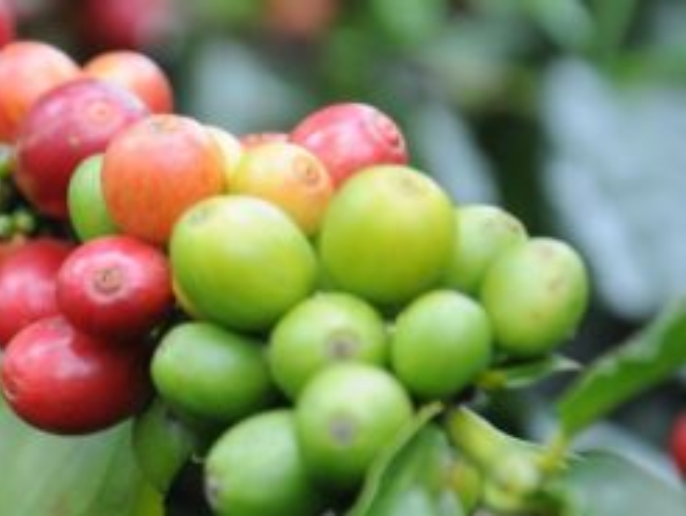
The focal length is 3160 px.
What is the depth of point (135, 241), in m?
0.307
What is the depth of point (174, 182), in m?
0.304
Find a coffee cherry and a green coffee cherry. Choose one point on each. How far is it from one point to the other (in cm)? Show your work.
Coffee cherry: at (71, 377), depth ≈ 30.6 cm
Green coffee cherry: at (241, 263), depth ≈ 29.1 cm
Offset in the image plane ≈ 1.9 cm
Depth offset = 30.6 − 29.1 = 1.5 cm
Distance = √(offset in the image plane² + depth offset²) = √(1.9² + 1.5²) = 2.4 cm
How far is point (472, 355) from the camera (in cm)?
28.9
